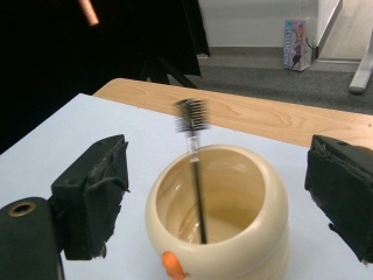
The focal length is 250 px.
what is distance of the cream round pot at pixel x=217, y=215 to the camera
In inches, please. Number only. 10
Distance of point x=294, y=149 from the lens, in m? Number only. 0.30
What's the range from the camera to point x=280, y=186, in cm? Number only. 17
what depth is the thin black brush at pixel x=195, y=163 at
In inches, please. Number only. 8
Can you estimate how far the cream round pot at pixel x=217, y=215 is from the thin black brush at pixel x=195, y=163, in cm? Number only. 7
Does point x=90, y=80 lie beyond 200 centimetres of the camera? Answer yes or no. no
